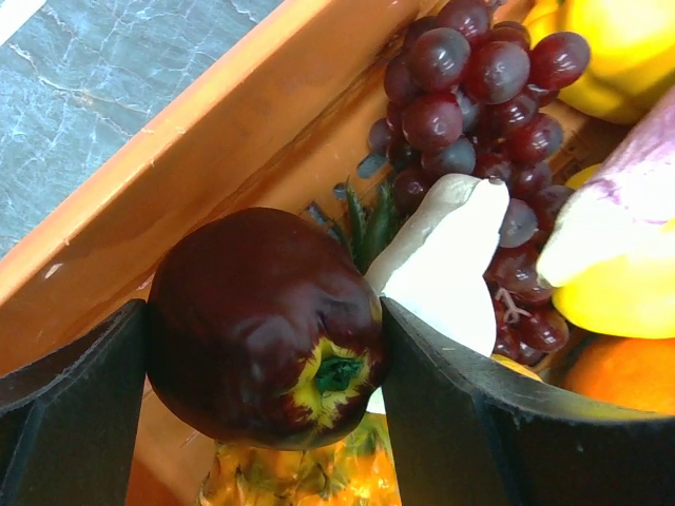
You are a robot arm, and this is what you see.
Operator: With y measured upward from the image's bottom edge, is the y of the dark red apple less than the y of the pineapple?
Robot: no
Operator: In pixel coordinates with the origin at the top-left and y increasing downward, which has the larger y value: the pineapple or the dark red apple?
Robot: the pineapple
